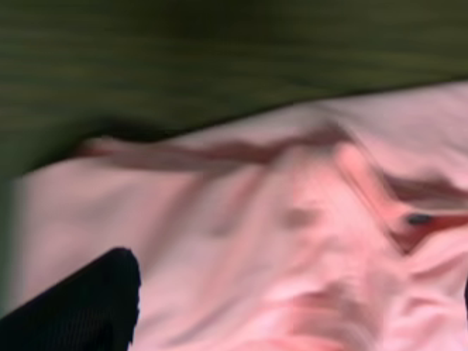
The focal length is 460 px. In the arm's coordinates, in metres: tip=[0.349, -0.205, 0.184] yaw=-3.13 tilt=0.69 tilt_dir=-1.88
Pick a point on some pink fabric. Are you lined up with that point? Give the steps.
Pink fabric: at (257, 207)
Spot straight below the gripper: (215, 228)
Offset right in the picture ≈ 0.023 m
Offset up in the picture ≈ 0.011 m
Picture right, in the arm's axes = (cos(yaw), sin(yaw)) = (cos(-3.13), sin(-3.13)) = (-1.000, -0.012)
Picture up, in the arm's axes = (-sin(yaw), cos(yaw)) = (0.012, -1.000)
Move = offset right * picture right + offset up * picture up = 0.023 * (-1.000, -0.012) + 0.011 * (0.012, -1.000) = (-0.023, -0.011) m
New position = tip + move = (0.349, -0.205) + (-0.023, -0.011) = (0.326, -0.216) m
Length of the move = sqrt((-0.023)^2 + (-0.011)^2) = 0.025 m
Lined up (within 0.02 m)? 0.025 >= 0.02, so no
